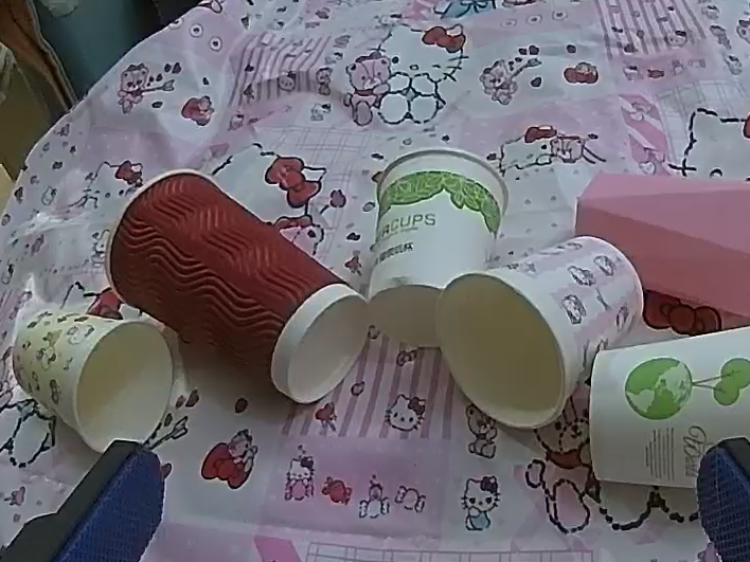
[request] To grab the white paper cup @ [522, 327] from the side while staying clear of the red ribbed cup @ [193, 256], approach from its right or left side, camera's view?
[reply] right
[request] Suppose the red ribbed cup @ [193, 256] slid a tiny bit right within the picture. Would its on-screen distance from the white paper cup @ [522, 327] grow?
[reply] no
